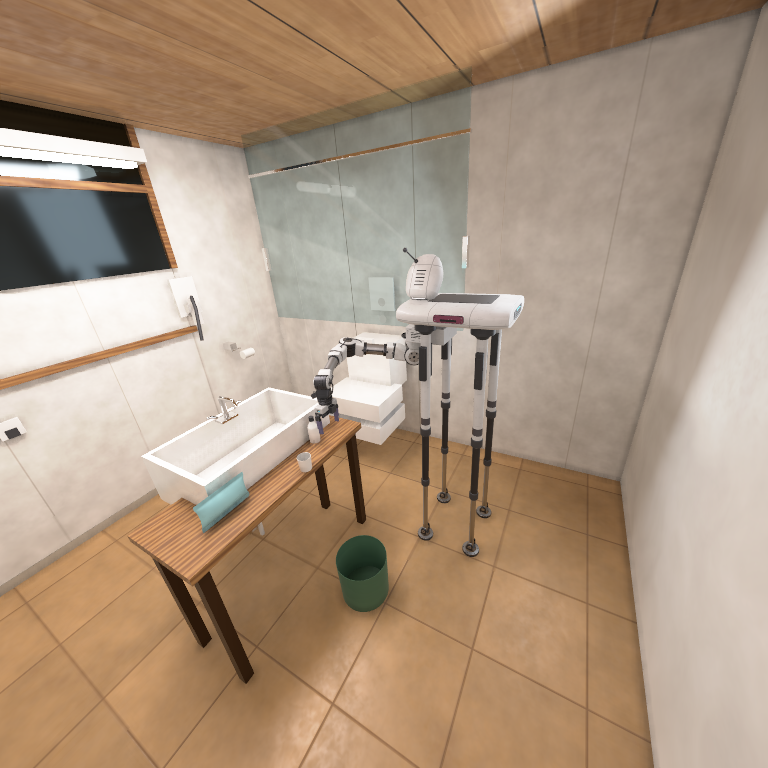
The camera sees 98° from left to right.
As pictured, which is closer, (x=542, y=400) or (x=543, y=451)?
(x=542, y=400)

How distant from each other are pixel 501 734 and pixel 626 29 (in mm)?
2903

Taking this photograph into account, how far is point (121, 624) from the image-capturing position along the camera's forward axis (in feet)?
5.574

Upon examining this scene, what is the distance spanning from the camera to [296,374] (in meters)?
3.590

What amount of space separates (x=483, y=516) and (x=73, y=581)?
2.503 meters

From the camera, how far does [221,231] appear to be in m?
2.711

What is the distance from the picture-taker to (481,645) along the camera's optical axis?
4.933 feet

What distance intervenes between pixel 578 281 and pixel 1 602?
3.816 meters

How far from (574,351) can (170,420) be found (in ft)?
9.827

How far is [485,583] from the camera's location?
1761 millimetres

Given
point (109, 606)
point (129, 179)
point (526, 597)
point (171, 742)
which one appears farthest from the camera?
point (129, 179)

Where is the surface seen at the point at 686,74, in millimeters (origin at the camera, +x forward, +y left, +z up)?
(1486, -1365, 1396)

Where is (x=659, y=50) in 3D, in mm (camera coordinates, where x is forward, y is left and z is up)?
(1496, -1251, 1515)

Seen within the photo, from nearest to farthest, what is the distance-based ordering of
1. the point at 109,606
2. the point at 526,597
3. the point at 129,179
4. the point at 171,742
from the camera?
the point at 171,742
the point at 526,597
the point at 109,606
the point at 129,179

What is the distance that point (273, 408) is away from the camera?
209.6cm

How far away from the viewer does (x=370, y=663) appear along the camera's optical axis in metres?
1.471

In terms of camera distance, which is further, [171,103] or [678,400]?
[171,103]

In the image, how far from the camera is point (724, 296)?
47.98 inches

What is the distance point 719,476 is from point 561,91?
1.928 meters

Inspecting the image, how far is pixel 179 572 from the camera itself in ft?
3.640

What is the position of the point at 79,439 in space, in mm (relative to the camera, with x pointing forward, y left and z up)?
(2099, 1940, -354)

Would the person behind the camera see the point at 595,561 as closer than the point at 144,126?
Yes

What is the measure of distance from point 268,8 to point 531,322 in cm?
196.8
